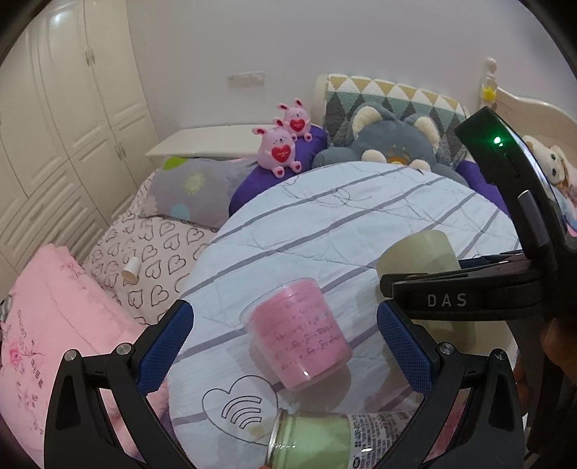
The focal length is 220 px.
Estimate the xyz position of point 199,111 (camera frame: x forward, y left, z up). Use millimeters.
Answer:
(1285, 584, 875)

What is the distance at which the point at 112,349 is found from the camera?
0.365 metres

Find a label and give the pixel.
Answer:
(377, 438)

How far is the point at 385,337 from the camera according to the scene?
0.096 metres

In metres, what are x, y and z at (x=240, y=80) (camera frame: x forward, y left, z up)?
(1.045, 0.253, 0.915)

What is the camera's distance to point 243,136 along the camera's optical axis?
1127 millimetres

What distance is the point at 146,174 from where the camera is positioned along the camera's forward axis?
158.3 cm

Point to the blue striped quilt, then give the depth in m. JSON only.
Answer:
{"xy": [325, 224], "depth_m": 0.275}

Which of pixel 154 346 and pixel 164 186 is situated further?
pixel 164 186

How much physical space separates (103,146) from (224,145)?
3.311 feet

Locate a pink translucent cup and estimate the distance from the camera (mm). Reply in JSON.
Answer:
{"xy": [299, 336], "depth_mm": 134}

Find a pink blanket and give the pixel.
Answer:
(54, 325)

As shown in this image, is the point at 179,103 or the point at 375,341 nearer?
the point at 375,341

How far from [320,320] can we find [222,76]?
1429 millimetres

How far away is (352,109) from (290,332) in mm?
941

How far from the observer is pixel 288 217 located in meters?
0.285

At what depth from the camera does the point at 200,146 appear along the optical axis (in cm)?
111.5

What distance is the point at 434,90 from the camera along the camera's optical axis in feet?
2.327

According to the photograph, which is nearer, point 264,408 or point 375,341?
point 264,408

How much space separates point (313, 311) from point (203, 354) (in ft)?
0.363

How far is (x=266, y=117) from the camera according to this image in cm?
118.2
